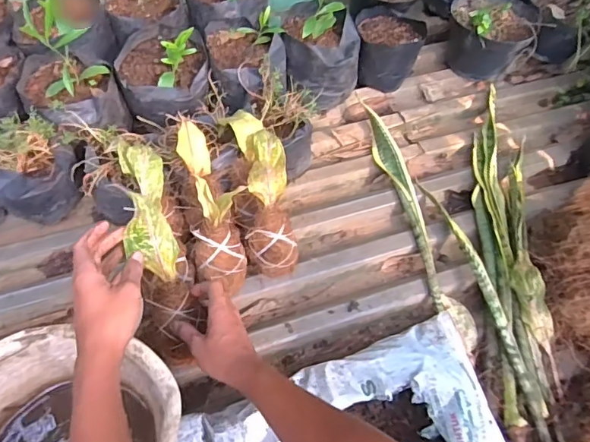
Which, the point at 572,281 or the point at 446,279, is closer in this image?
the point at 572,281

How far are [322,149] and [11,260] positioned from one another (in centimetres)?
54.0

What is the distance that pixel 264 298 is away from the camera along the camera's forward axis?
2.421 feet

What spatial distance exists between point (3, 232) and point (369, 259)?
583 mm

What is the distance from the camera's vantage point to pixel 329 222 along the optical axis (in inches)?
32.17

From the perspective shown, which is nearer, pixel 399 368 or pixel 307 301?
pixel 399 368

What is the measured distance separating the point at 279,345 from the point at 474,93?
63.5cm

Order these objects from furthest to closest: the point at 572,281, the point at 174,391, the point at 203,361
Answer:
1. the point at 572,281
2. the point at 203,361
3. the point at 174,391

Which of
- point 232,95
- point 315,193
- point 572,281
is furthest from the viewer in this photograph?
point 315,193

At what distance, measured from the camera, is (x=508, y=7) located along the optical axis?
3.054 ft

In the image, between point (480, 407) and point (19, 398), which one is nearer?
point (19, 398)

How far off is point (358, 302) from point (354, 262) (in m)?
0.062

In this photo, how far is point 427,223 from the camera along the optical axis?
83.8cm

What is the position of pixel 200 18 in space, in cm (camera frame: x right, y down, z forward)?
(-16.8, -36.2, 81.8)

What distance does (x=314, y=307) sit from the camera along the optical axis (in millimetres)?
750

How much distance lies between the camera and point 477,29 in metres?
0.862

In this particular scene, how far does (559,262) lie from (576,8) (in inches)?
22.95

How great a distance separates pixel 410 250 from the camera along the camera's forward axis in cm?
78.6

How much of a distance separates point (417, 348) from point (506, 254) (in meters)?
0.226

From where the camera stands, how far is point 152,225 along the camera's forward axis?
589mm

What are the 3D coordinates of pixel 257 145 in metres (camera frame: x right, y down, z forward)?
(-0.055, -0.111, 0.687)

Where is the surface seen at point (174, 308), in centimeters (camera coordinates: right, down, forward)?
(-15.9, 11.2, 64.4)

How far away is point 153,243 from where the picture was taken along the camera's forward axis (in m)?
0.597
